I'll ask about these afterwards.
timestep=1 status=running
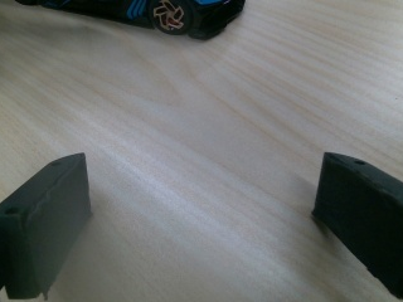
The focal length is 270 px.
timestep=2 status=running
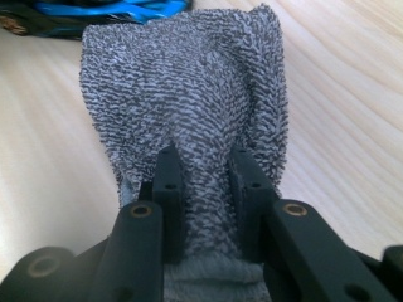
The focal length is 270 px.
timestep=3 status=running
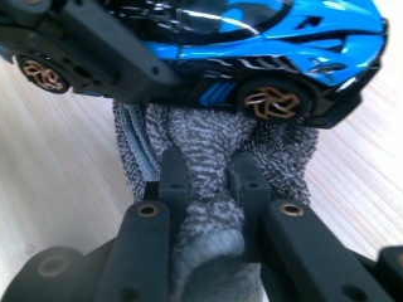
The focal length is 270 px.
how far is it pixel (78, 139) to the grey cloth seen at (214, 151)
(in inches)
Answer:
5.3
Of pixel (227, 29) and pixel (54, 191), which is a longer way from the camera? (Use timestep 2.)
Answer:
pixel (54, 191)
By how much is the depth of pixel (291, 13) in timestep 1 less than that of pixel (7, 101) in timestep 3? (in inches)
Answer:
1.4
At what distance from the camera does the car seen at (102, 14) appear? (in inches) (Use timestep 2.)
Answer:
6.5
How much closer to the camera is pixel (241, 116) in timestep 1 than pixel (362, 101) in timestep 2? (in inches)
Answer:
1.6
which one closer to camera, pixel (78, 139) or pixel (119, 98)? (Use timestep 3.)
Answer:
pixel (119, 98)
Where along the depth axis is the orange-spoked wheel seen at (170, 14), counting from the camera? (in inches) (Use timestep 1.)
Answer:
5.3
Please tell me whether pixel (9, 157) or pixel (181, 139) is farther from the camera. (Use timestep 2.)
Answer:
pixel (9, 157)
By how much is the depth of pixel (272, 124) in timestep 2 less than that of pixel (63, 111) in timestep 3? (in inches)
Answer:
3.7
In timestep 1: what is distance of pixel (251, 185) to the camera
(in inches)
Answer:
4.3
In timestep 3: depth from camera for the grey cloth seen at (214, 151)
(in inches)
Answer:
3.4
